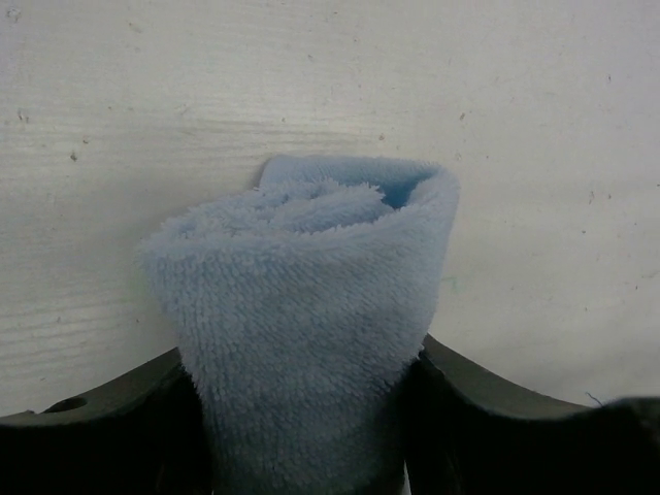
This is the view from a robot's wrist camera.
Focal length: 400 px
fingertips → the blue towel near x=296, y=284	6.1 cm.
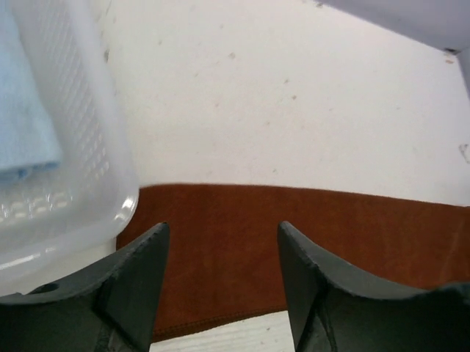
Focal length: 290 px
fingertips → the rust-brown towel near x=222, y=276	16.9 cm.
